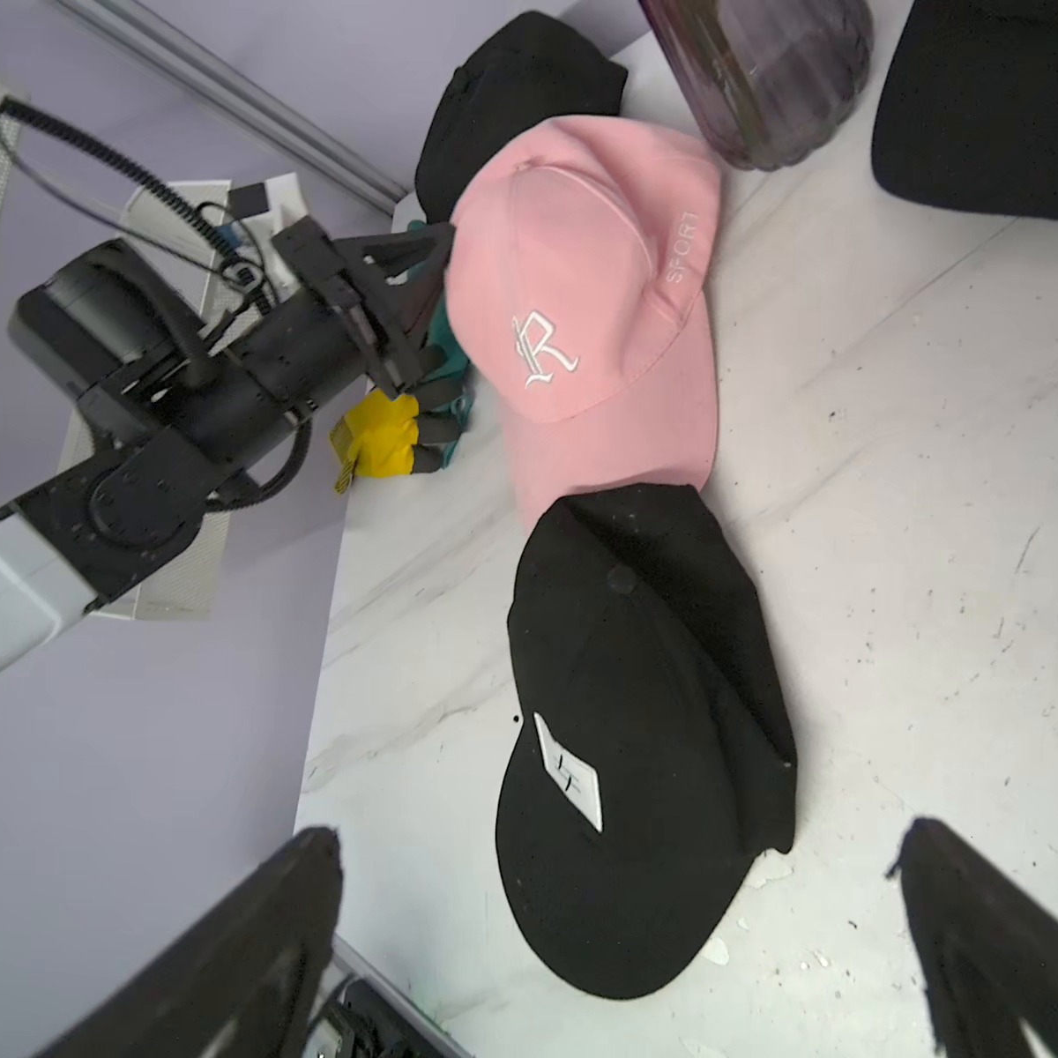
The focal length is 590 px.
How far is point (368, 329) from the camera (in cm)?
36.7
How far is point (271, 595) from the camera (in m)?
0.624
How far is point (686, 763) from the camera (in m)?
0.279
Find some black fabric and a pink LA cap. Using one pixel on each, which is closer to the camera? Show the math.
Black fabric: at (538, 75), depth ≈ 43.6 cm
Pink LA cap: at (584, 218), depth ≈ 37.7 cm
Depths: 37.7 < 43.6
Closer to the camera: pink LA cap
